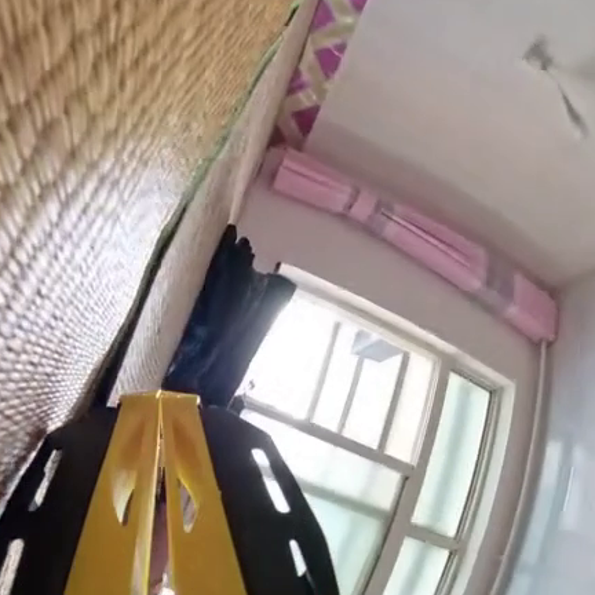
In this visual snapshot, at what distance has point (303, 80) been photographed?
2.87 m

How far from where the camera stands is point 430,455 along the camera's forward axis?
3.31m

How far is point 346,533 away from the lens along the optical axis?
113.47 inches

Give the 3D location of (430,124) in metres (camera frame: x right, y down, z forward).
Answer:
(1.086, -1.344, 2.947)

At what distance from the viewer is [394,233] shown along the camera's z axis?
342.0 cm

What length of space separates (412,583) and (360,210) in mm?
3267

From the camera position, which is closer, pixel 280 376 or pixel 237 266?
pixel 237 266

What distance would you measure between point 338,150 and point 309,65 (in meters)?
0.84

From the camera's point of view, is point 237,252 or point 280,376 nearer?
point 237,252

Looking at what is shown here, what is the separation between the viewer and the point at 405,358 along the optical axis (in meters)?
3.59

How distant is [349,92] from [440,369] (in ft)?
8.03

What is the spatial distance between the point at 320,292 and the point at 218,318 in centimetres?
229.3

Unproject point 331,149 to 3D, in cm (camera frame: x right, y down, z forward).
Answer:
(34.6, -129.5, 343.9)

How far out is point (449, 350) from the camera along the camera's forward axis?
3.57m

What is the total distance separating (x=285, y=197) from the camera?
3.36 meters

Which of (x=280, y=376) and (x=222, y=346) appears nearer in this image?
(x=222, y=346)

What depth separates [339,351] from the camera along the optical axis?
3.36 m

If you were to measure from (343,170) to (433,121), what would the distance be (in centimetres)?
96.2

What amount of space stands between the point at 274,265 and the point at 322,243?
0.50 meters

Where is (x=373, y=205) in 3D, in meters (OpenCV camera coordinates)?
(0.656, -0.767, 3.328)

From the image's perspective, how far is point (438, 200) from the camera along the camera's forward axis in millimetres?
3578
